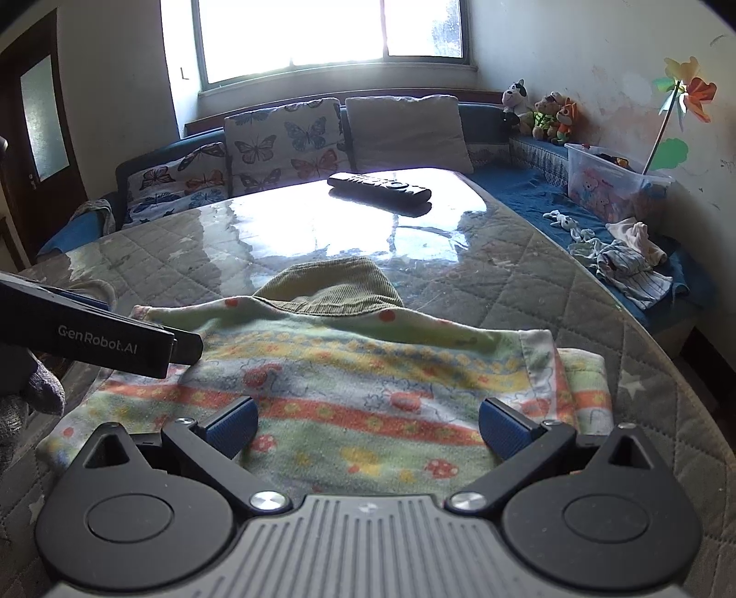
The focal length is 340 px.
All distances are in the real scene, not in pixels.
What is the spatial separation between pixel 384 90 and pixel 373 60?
43.6 centimetres

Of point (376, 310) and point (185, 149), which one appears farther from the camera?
point (185, 149)

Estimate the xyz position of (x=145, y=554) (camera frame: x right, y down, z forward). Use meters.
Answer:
(-0.035, 0.036, 0.035)

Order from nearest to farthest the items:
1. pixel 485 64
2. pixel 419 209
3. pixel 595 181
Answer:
pixel 419 209, pixel 595 181, pixel 485 64

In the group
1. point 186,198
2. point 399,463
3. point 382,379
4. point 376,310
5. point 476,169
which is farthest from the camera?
point 476,169

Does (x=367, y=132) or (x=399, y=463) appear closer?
(x=399, y=463)

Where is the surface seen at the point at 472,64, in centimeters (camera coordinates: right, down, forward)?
(82.5, -202.8, 206.9)

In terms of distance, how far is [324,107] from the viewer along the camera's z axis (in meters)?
1.458

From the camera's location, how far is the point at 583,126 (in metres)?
1.262

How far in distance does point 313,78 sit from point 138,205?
150.1 centimetres

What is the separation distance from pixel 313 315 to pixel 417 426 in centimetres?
10.2

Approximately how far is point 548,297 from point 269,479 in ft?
0.760

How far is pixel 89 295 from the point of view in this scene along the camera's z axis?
0.319 meters

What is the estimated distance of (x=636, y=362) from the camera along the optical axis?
0.591ft

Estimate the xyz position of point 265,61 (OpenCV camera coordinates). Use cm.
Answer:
(-77.5, -192.8, 193.9)

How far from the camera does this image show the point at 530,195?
4.181ft

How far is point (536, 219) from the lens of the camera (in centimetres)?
108.1

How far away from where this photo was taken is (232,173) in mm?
1531

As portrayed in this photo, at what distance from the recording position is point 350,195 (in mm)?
450

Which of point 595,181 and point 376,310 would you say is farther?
point 595,181

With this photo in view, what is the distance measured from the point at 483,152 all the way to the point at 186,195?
159.2cm

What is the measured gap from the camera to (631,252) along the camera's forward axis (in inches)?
31.05

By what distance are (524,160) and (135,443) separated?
1958 mm
